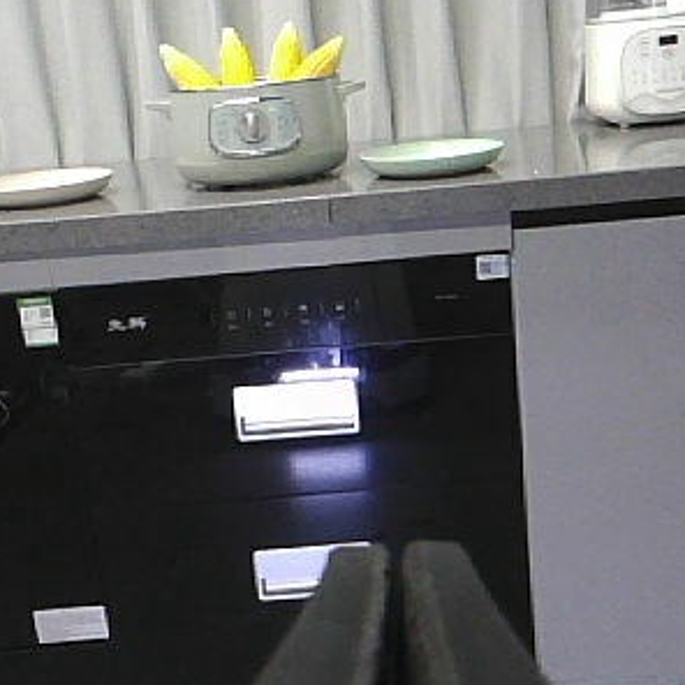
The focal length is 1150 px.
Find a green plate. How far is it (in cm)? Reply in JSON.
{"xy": [433, 158], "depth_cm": 147.3}
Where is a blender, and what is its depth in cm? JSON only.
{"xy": [651, 10], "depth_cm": 180.5}
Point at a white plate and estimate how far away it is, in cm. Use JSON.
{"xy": [40, 183], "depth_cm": 162.8}
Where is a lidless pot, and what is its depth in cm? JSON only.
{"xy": [262, 130], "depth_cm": 148.1}
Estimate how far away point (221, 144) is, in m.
1.493
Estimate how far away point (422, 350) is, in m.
1.488
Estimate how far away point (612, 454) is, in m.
1.523
